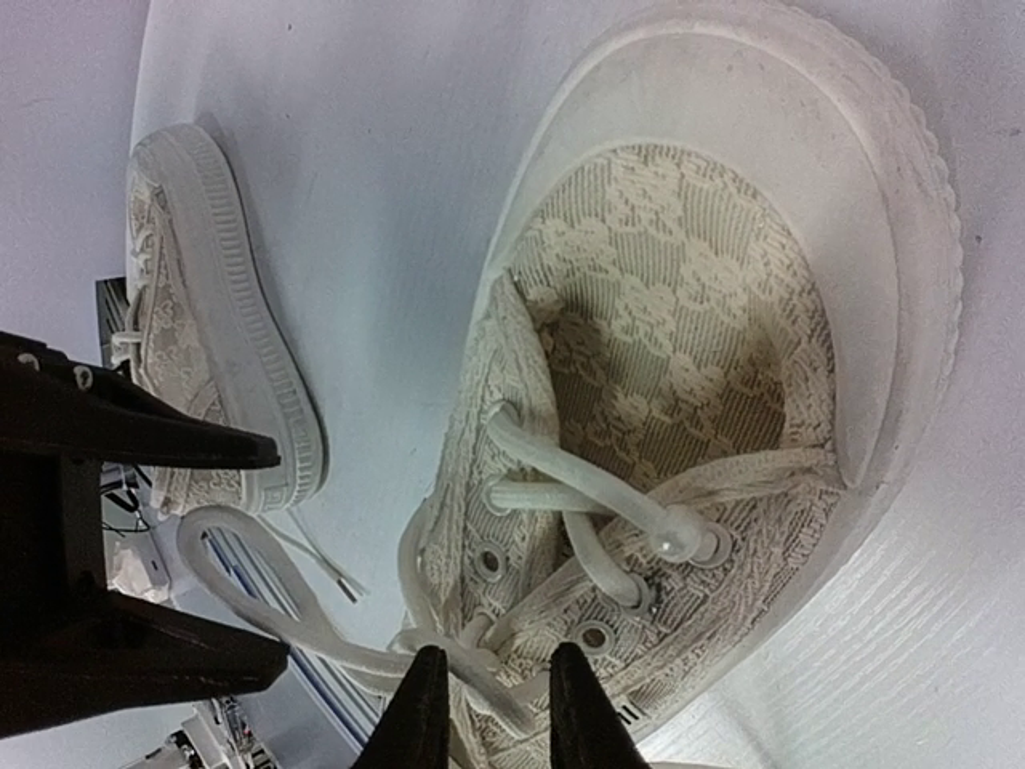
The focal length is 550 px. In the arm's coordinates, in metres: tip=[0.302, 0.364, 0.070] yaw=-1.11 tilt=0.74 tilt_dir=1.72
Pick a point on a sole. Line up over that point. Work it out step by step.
Sole: pixel (258, 380)
Where the gripper would land: (555, 627)
Offset right in the image: about -0.199 m
Offset up in the image: about 0.013 m
Image right, in the arm's axes = (cos(yaw), sin(yaw)) = (cos(-1.11), sin(-1.11)) = (0.445, -0.896)
Image up, in the arm's axes = (-sin(yaw), cos(yaw)) = (0.896, 0.445)
Move = offset right * image right + offset up * image up = -0.199 * (0.445, -0.896) + 0.013 * (0.896, 0.445) = (-0.077, 0.184) m
Goal = tip + move = (0.302, 0.364) + (-0.077, 0.184) = (0.225, 0.548) m
Distance to move = sqrt((-0.077)^2 + 0.184^2) = 0.199 m
Lined up already (within 0.02 m)? 0.199 >= 0.02, so no
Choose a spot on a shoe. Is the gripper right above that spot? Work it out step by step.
Shoe: pixel (200, 343)
Where the gripper would land: (555, 627)
Offset right in the image: about -0.216 m
Offset up in the image: about 0.033 m
Image right, in the arm's axes = (cos(yaw), sin(yaw)) = (cos(-1.11), sin(-1.11)) = (0.445, -0.896)
Image up, in the arm's axes = (-sin(yaw), cos(yaw)) = (0.896, 0.445)
Move = offset right * image right + offset up * image up = -0.216 * (0.445, -0.896) + 0.033 * (0.896, 0.445) = (-0.067, 0.208) m
Goal = tip + move = (0.302, 0.364) + (-0.067, 0.208) = (0.235, 0.572) m
Distance to move = sqrt((-0.067)^2 + 0.208^2) = 0.219 m
Lined up (within 0.02 m)? 0.219 >= 0.02, so no
